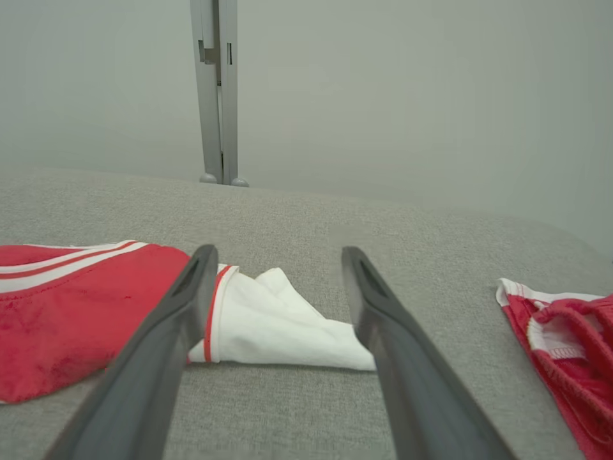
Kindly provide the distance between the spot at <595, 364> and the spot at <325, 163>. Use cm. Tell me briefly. I get 53.1 centimeters.
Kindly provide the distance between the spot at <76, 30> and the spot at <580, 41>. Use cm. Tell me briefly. I get 88.3 centimeters.
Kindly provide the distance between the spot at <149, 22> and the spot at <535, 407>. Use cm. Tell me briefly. I get 70.8 centimeters.
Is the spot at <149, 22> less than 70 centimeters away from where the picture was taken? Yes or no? yes
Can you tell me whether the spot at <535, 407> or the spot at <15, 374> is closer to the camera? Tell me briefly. Going with the spot at <15, 374>.
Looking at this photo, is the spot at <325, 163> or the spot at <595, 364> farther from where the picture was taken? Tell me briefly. It's the spot at <325, 163>.
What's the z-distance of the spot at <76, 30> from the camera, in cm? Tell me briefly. Approximately 52.1 centimeters.
